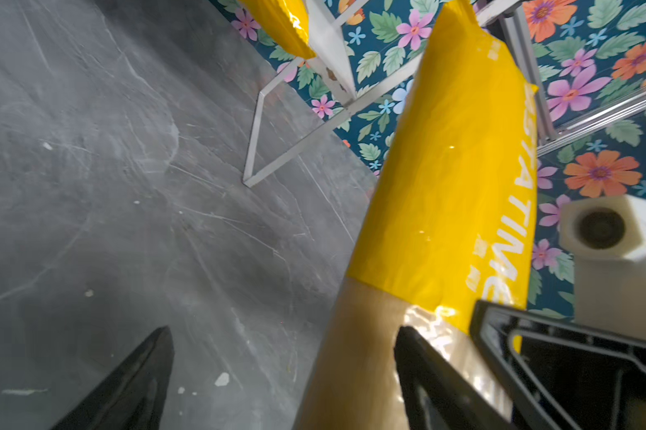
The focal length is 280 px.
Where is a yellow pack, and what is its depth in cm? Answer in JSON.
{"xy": [443, 251], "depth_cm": 11.4}
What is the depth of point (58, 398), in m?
0.154
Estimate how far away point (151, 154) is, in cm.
26.6
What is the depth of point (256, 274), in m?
0.300
